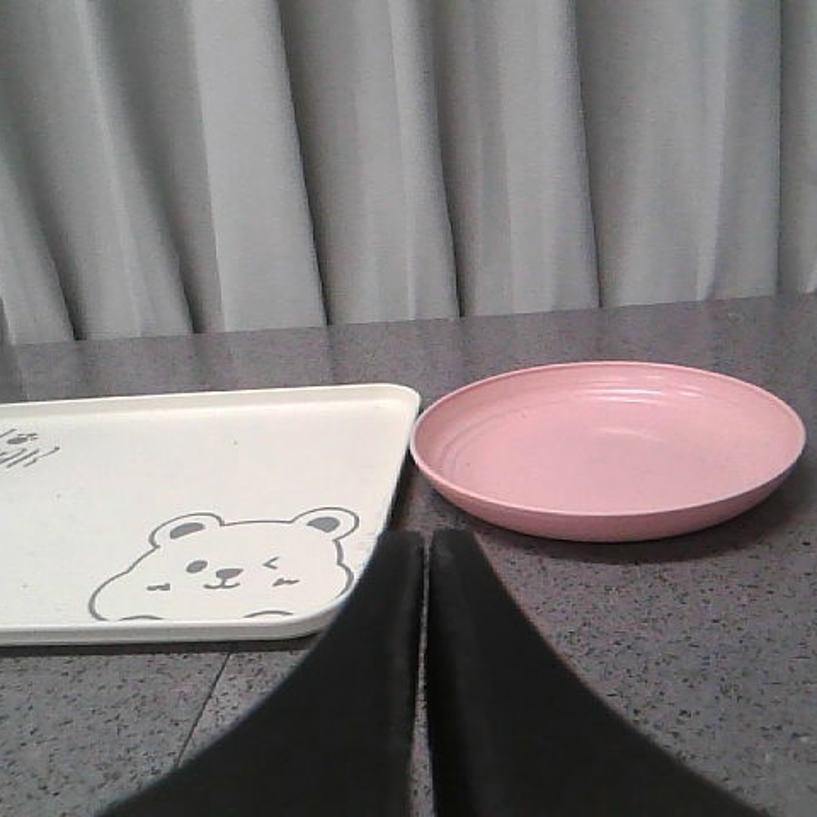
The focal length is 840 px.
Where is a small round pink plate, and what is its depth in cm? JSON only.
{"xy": [605, 450], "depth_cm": 46.4}
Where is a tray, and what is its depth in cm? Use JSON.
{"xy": [211, 514], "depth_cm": 43.7}
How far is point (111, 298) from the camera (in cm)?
82.9
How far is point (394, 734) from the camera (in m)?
0.069
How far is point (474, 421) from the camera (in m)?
0.499
